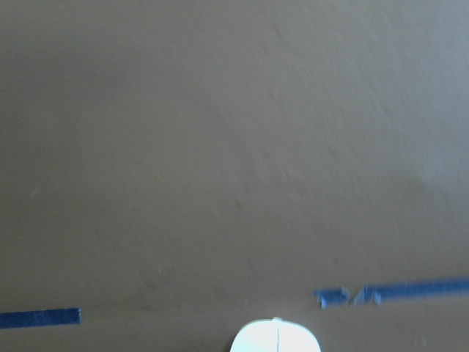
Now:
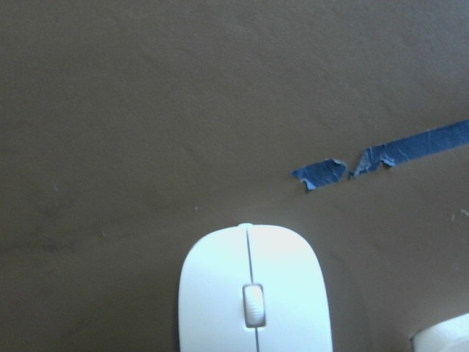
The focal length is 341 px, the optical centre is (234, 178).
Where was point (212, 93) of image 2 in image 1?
[273, 231]
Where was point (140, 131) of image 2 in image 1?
[222, 245]
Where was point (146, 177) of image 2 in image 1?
[218, 275]
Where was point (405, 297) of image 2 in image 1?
out of view
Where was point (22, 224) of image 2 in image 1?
[131, 289]
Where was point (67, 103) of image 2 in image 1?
[181, 219]
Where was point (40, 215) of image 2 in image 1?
[145, 286]
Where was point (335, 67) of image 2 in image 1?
[352, 231]
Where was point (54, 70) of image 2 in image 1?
[179, 198]
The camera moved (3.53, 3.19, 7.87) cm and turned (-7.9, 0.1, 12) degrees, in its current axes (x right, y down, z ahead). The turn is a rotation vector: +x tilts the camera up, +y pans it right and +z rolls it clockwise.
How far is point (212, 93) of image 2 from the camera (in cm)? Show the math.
In image 1: (273, 231)
Lens distortion: small
Without the rotation = (273, 231) rotated by (7.9, -0.1, -12) degrees = (277, 175)
Shift in y = 175 - 93 = 82 px
Pixels from centre = 175 - 178 = -3 px
Depth = (focal length * move down - pixels from centre * move ahead) / shift = (341 * 3.19 - (-3) * 7.87) / 82 = (1087.79 - (-23.61)) / 82 = 1111.4 / 82 = 13.6 cm
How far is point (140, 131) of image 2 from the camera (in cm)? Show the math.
In image 1: (222, 245)
Lens distortion: small
Without the rotation = (222, 245) rotated by (7.9, -0.1, -12) degrees = (231, 199)
Shift in x = 231 - 140 = 91 px
Pixels from centre = 231 - 234 = -3 px
Depth = (focal length * move right - pixels from centre * move ahead) / shift = (341 * 3.53 - (-3) * 7.87) / 91 = (1203.73 - (-23.61)) / 91 = 1227.34 / 91 = 13.5 cm
